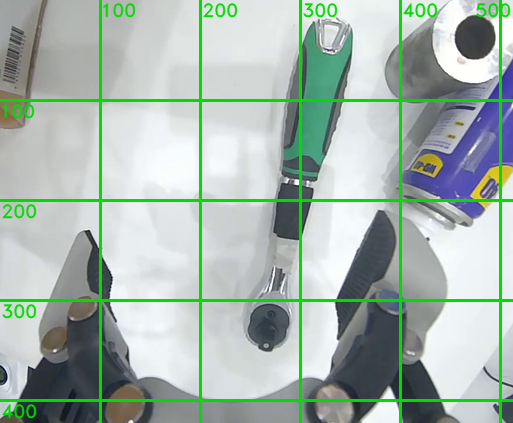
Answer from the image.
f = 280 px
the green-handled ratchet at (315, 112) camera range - 0.14m
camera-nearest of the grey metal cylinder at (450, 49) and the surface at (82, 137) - the grey metal cylinder at (450, 49)
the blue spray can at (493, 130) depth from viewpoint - 0.13m
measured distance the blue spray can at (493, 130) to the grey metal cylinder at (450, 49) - 0.04m
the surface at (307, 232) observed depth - 0.19m
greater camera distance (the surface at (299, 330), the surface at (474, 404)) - the surface at (474, 404)
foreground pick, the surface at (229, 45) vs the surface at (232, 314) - the surface at (229, 45)
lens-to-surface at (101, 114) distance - 0.18m
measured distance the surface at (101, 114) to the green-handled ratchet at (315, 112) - 0.14m
